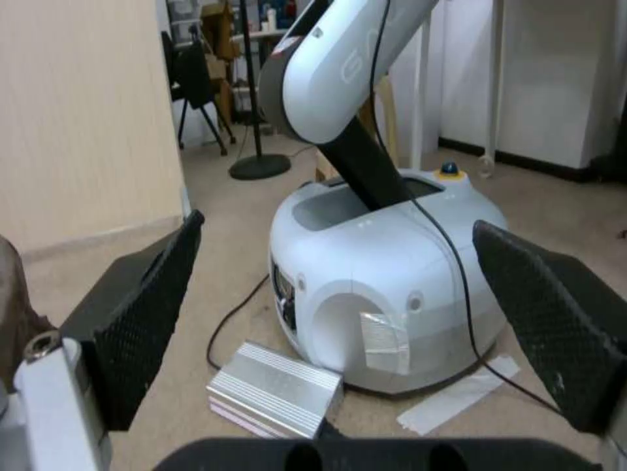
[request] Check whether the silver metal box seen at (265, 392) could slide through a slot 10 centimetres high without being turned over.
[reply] yep
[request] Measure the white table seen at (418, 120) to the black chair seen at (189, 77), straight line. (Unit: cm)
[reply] 153.7 centimetres
